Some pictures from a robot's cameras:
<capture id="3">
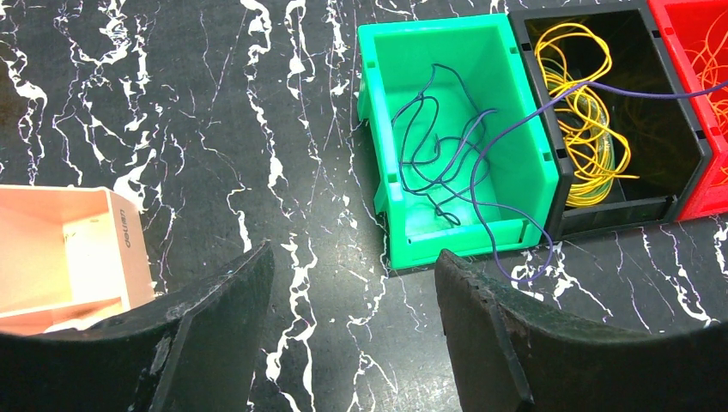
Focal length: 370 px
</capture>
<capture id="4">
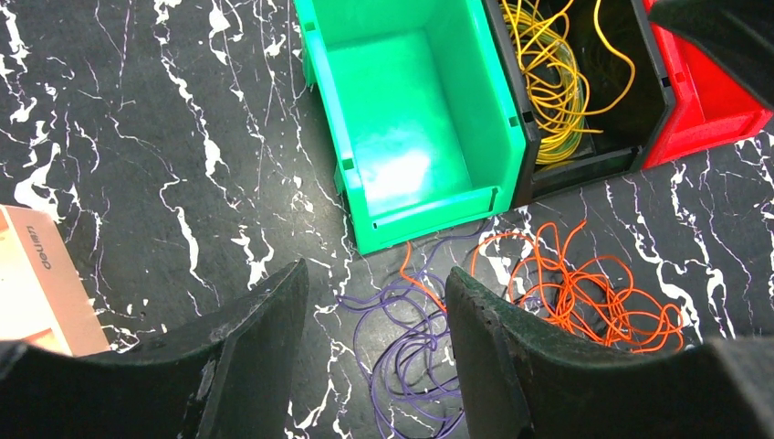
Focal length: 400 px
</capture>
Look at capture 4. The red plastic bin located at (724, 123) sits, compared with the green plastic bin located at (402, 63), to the right in the photo.
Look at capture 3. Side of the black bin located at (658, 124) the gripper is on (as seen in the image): left
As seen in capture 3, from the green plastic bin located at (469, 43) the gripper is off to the left.
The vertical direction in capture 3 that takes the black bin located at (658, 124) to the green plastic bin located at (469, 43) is up.
